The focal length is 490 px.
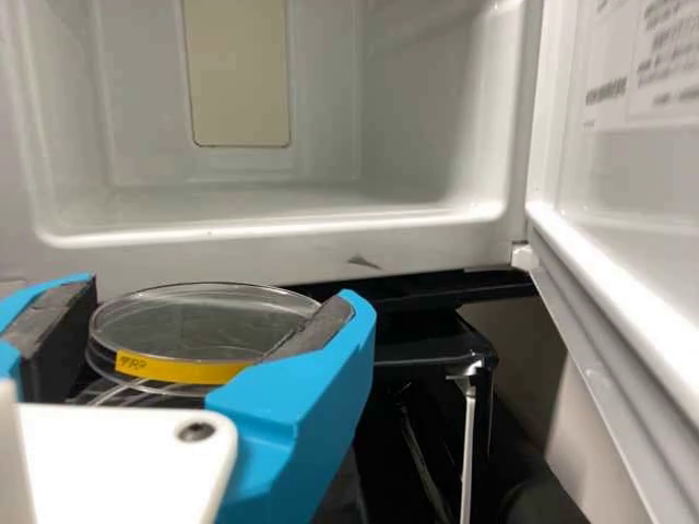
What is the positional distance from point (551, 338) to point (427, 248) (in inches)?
5.30

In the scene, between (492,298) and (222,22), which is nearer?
(492,298)

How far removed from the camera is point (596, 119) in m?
0.166

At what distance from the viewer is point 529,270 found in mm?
301

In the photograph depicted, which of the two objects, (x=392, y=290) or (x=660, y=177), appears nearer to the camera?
(x=660, y=177)

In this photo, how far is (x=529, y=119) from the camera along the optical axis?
11.45 inches

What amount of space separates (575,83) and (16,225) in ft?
0.842

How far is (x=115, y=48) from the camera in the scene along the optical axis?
1.479 ft

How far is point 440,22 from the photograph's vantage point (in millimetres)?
362

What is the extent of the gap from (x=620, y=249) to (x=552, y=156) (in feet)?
0.427

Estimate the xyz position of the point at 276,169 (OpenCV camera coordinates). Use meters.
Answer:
(-0.078, -0.098, 0.531)

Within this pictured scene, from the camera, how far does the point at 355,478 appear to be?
174mm

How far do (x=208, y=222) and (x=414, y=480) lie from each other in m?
0.280

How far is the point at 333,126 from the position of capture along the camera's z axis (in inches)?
20.98

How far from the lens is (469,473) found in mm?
294

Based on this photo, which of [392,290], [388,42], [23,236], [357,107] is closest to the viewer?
[23,236]

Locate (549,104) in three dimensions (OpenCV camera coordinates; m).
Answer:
(0.104, -0.081, 0.257)

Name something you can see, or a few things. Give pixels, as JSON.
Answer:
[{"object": "petri dish", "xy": [202, 329]}]
